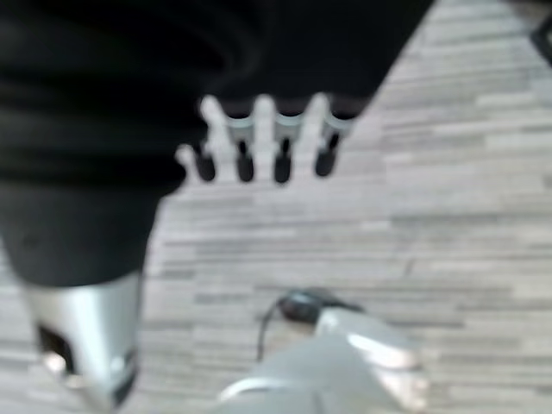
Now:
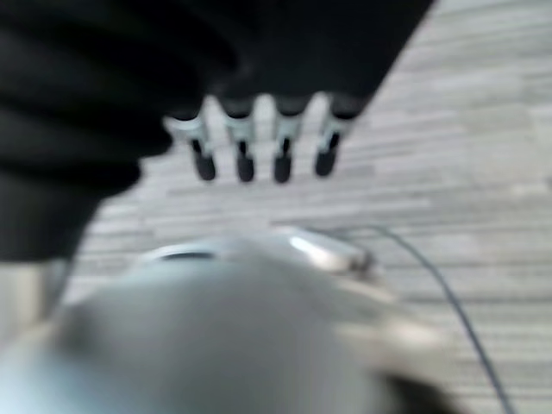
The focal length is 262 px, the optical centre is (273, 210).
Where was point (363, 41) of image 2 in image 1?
on the gripper
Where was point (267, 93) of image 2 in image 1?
on the gripper
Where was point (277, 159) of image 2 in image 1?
on the gripper
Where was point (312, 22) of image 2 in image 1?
on the gripper
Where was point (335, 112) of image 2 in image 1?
on the gripper
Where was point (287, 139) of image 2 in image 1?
on the gripper
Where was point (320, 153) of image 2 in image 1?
on the gripper
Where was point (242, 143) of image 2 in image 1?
on the gripper
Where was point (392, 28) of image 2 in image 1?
on the gripper
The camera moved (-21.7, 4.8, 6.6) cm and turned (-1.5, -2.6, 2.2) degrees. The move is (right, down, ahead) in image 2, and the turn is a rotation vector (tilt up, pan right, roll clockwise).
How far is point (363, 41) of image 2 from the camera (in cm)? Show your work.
Match in image 1: it moves with the camera, so can't triangulate
Depth by eye ~ 6.4 cm
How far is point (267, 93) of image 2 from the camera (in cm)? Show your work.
Match in image 1: it moves with the camera, so can't triangulate
Depth by eye ~ 8.0 cm
